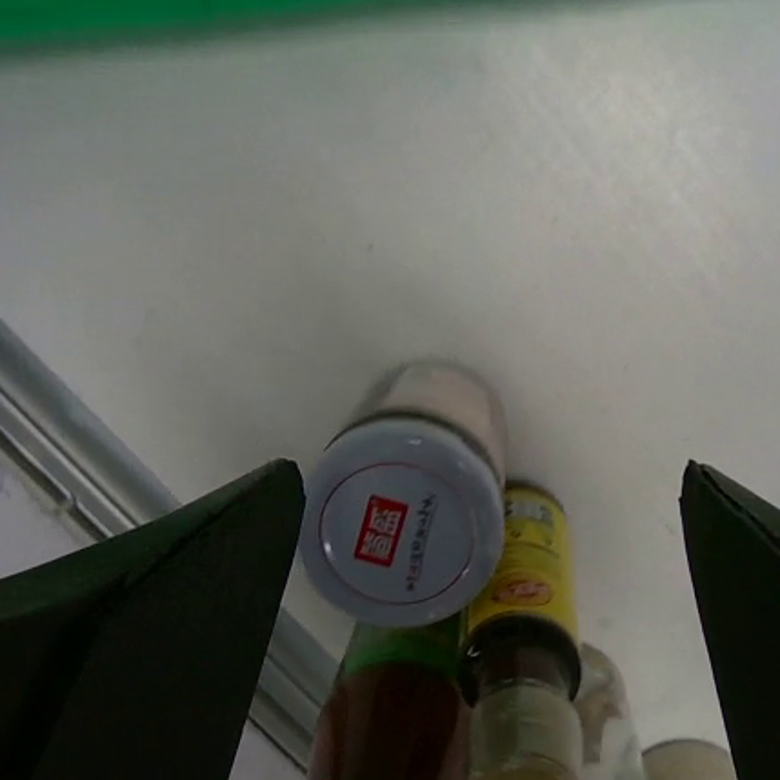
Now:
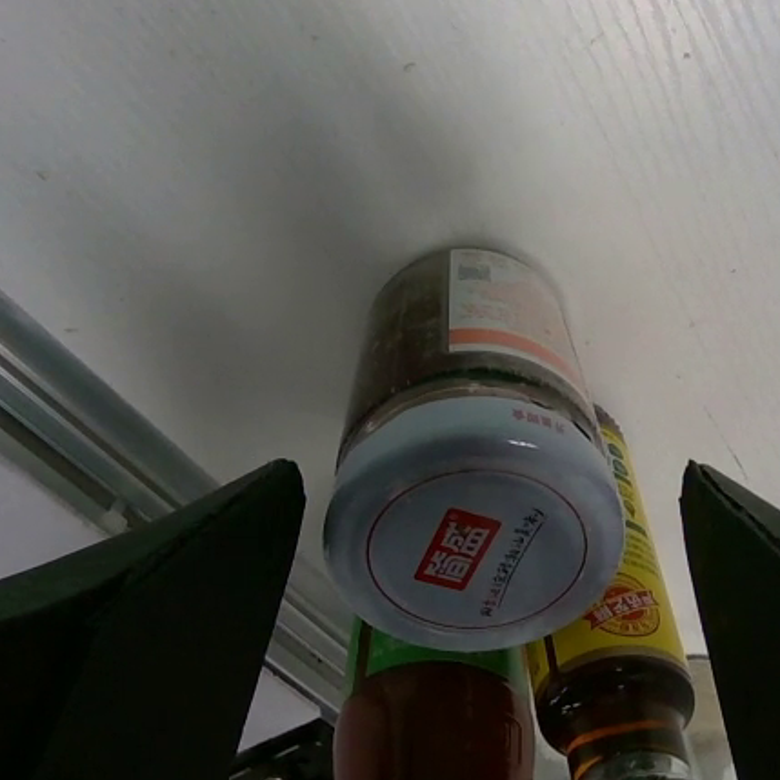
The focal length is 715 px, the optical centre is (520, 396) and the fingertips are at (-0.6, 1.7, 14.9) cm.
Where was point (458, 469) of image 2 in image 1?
[374, 464]
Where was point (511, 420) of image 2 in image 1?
[413, 429]
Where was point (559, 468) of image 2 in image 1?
[441, 460]
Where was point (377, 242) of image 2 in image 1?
[362, 360]
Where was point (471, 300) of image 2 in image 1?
[413, 385]
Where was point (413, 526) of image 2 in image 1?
[348, 512]
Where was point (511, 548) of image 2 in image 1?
[419, 527]
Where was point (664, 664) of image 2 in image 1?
[548, 623]
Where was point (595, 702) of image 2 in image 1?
[491, 648]
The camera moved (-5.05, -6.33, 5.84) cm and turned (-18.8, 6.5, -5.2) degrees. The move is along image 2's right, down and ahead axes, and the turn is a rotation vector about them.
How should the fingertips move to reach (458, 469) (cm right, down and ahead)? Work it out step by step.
In image 1: (374, 464)
Lens distortion: small
With the camera's turn undone = (374, 464) rotated by (18.8, -6.5, 5.2) degrees = (286, 206)
Disparity in y = 206 - 469 = -263 px
Pixels from centre = 206 - 396 = -190 px
Depth = (focal length × move down - pixels from centre × move ahead) / disparity = (715 × (-6.33) - (-190) × 5.84) / (-263) = (-4525.95 - (-1109.6)) / (-263) = -3416.35 / (-263) = 13.0 cm
Right of the camera = (x - centre x) × depth / focal length = (458 - 520) × 13.0 / 715 = -1.1 cm
Down from the camera = (y - centre y) × depth / focal length = (469 - 396) × 13.0 / 715 = 1.3 cm
From the fingertips = (right, down, depth) - fingertips = (-1.1, 1.3, 13.0) - (-0.6, 1.7, 14.9) = (-0.5, -0.4, -1.9) cm
Is that point where the fingertips would close? maybe
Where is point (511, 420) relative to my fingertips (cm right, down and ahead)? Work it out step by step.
In image 1: (413, 429)
Lens distortion: small
With the camera's turn undone = (413, 429) rotated by (18.8, -6.5, 5.2) degrees = (330, 172)
Disparity in y = 172 - 420 = -248 px
Pixels from centre = 172 - 396 = -224 px
Depth = (focal length × move down - pixels from centre × move ahead) / disparity = (715 × (-6.33) - (-224) × 5.84) / (-248) = (-4525.95 - (-1308.16)) / (-248) = -3217.79 / (-248) = 13.0 cm
Right of the camera = (x - centre x) × depth / focal length = (511 - 520) × 13.0 / 715 = -0.2 cm
Down from the camera = (y - centre y) × depth / focal length = (420 - 396) × 13.0 / 715 = 0.4 cm
From the fingertips = (right, down, depth) - fingertips = (-0.2, 0.4, 13.0) - (-0.6, 1.7, 14.9) = (0.4, -1.3, -1.9) cm
Is that point where the fingertips would close? no
